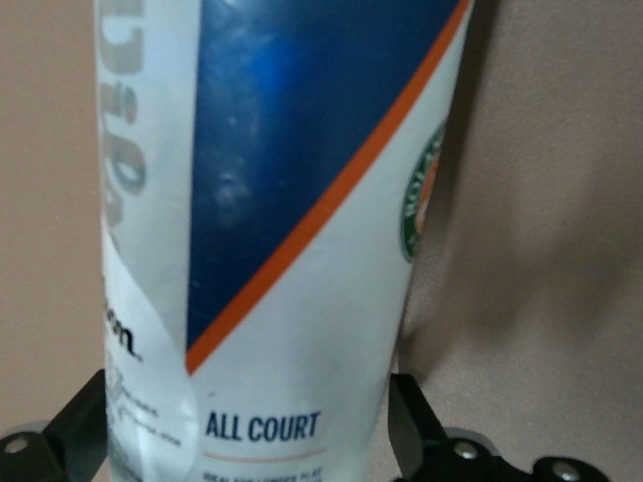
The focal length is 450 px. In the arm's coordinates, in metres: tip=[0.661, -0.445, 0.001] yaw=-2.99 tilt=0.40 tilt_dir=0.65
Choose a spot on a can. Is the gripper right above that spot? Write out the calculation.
Can: pixel (281, 236)
Where the gripper would land: (265, 384)
Gap right in the picture ≈ 0.030 m
Gap up in the picture ≈ 0.079 m
Picture right, in the arm's axes = (cos(yaw), sin(yaw)) = (cos(-2.99), sin(-2.99)) = (-0.989, -0.151)
Picture up, in the arm's axes = (-sin(yaw), cos(yaw)) = (0.151, -0.989)
Move = gap right * picture right + gap up * picture up = 0.030 * (-0.989, -0.151) + 0.079 * (0.151, -0.989) = (-0.018, -0.083) m
New position = tip + move = (0.661, -0.445) + (-0.018, -0.083) = (0.643, -0.528) m
Length of the move = sqrt((-0.018)^2 + (-0.083)^2) = 0.085 m
Lined up (within 0.02 m)? 0.085 >= 0.02, so no
